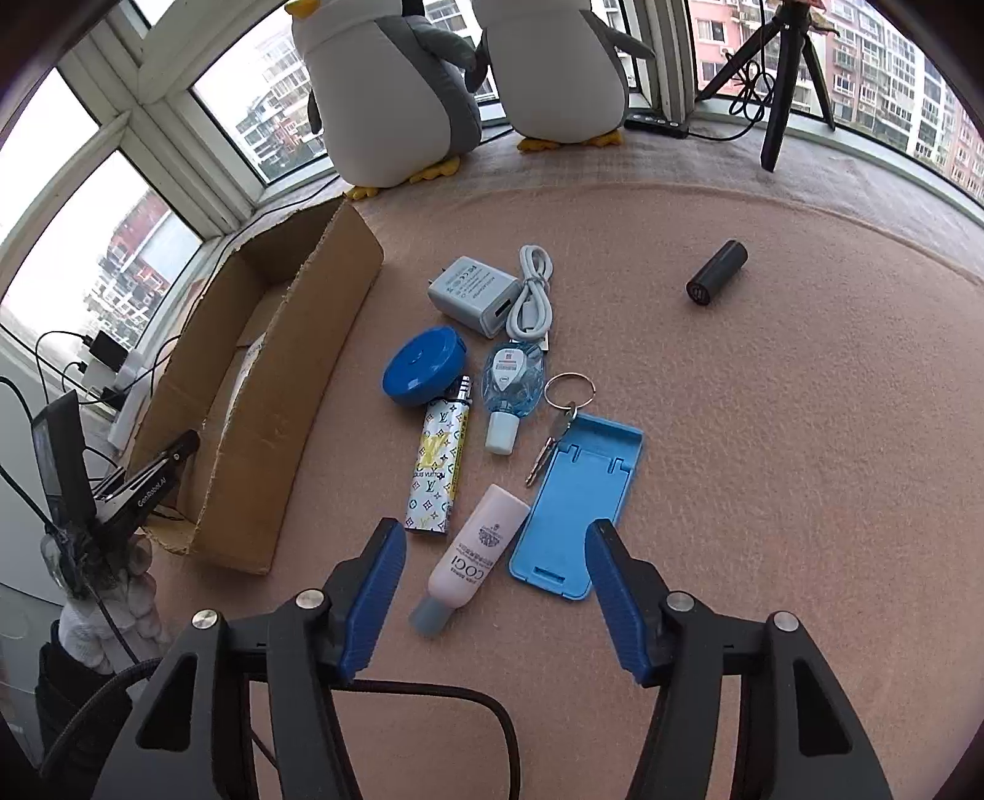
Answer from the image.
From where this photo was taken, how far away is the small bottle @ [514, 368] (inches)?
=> I'd say 7.0 inches.
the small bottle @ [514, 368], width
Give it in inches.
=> Looks like 1.1 inches.
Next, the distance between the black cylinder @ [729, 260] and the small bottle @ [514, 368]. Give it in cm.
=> Roughly 14.2 centimeters.
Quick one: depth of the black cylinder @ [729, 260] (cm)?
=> Roughly 17.2 centimeters from the viewpoint.
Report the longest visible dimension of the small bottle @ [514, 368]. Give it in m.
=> Maybe 0.055 meters.
